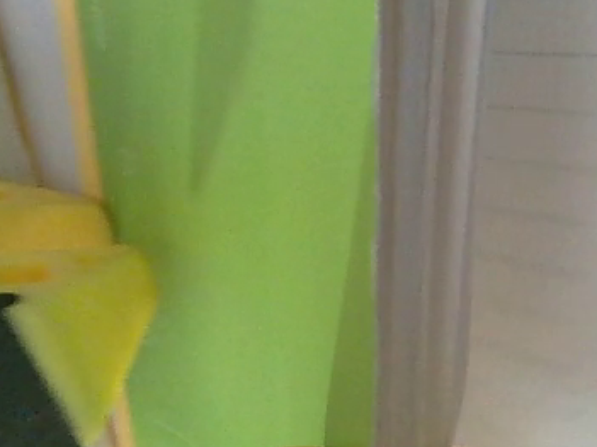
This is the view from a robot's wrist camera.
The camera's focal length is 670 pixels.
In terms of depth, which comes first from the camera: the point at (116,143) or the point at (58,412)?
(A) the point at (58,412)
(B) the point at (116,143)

A

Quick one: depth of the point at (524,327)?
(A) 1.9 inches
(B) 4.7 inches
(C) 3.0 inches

B

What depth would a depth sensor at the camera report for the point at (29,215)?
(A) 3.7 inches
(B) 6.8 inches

B

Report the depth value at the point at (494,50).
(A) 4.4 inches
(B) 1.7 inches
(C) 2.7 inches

A

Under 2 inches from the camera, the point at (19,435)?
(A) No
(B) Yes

A

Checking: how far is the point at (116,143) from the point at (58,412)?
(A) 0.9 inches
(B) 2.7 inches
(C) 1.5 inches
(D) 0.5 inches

B

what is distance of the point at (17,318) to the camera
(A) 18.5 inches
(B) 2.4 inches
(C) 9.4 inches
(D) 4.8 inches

D

